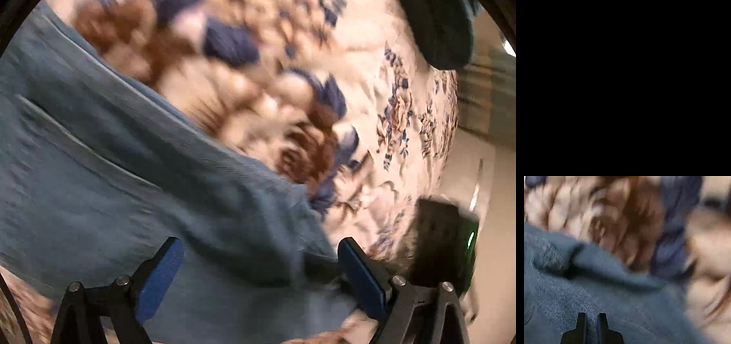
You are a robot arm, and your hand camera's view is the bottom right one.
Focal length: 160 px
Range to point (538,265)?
117 millimeters.
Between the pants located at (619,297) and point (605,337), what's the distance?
32 millimeters.
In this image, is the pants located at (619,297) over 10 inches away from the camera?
No.
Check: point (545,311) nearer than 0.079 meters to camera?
No.
